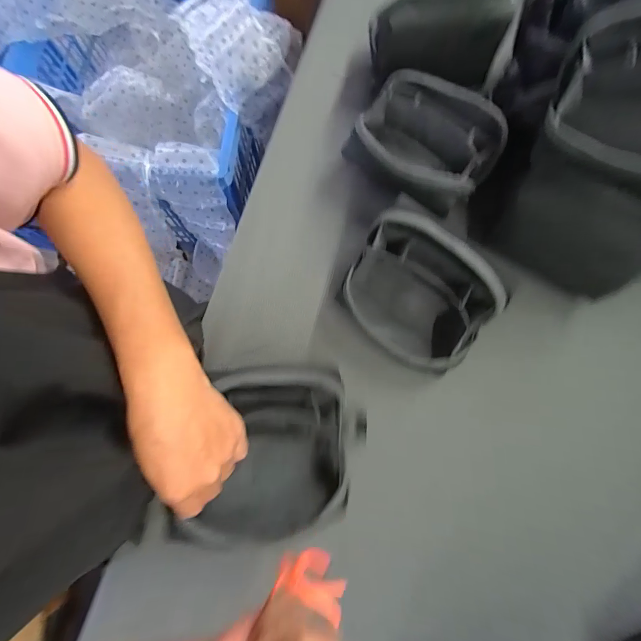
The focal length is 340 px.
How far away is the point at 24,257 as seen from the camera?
210mm

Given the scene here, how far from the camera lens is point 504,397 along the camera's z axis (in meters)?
0.502

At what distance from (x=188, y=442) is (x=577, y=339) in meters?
0.508

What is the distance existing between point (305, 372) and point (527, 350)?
0.355 m

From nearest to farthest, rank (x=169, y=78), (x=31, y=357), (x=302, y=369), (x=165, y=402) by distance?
(x=31, y=357), (x=165, y=402), (x=302, y=369), (x=169, y=78)

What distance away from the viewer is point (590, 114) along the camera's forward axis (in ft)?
1.108

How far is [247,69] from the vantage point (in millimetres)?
830

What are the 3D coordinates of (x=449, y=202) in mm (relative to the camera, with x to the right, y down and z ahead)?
(150, -137, 400)

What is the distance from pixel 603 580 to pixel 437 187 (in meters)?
0.486

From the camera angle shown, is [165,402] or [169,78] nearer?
[165,402]

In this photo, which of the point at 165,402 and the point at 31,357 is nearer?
the point at 31,357

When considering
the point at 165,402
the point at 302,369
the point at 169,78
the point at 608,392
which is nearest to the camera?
the point at 165,402

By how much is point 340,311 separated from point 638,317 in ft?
1.313

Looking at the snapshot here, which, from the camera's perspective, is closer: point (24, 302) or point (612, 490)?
point (24, 302)

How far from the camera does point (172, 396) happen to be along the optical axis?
0.741ft

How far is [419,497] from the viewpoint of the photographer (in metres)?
0.463

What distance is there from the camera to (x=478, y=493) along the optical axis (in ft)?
1.519

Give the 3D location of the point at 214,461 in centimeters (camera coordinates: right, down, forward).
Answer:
(-7.5, 9.9, 24.2)

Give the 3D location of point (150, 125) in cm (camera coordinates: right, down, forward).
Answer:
(-53.2, -61.1, 107.5)

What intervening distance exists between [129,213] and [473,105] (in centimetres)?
40.8

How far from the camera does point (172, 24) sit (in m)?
1.157

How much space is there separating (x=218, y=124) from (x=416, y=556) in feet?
3.638

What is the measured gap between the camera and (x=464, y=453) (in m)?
0.489
